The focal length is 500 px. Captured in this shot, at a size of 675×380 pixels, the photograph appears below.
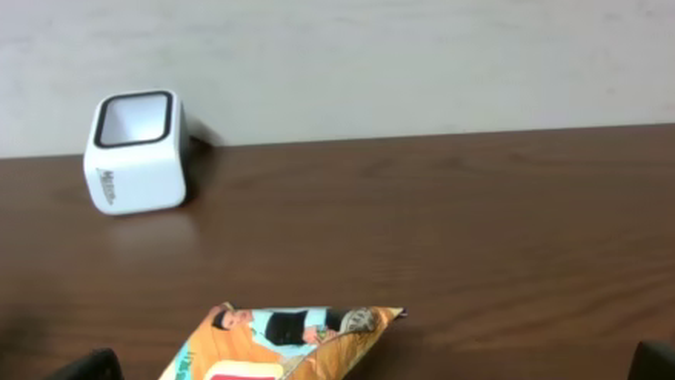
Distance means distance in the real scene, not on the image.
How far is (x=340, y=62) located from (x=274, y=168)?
0.140m

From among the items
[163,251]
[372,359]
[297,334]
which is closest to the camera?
[297,334]

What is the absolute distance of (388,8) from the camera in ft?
1.764

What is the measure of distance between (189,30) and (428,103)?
0.911 feet

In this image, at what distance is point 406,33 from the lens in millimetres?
549

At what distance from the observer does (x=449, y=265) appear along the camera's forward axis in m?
0.379

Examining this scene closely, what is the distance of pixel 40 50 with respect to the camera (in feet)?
1.900

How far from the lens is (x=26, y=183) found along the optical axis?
0.586 metres

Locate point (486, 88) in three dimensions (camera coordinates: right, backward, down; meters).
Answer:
(0.173, -0.573, -0.117)

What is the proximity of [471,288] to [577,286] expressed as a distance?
74 millimetres

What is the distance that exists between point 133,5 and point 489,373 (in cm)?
50.7

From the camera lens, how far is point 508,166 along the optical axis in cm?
51.4

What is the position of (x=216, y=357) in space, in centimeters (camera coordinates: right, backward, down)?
(-6.4, -26.3, 8.8)

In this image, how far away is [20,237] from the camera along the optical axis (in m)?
0.480

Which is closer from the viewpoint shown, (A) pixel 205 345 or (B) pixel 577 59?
(A) pixel 205 345

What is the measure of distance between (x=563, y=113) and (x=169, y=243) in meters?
0.460

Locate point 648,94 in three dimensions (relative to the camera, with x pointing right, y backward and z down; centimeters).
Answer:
(36.5, -56.6, -11.2)

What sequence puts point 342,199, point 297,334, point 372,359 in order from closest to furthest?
point 297,334
point 372,359
point 342,199

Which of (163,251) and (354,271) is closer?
(354,271)

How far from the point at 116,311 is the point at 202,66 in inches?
12.17

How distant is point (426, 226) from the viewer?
16.84 inches

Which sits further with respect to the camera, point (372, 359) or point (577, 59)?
point (577, 59)

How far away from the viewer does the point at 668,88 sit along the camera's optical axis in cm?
56.2
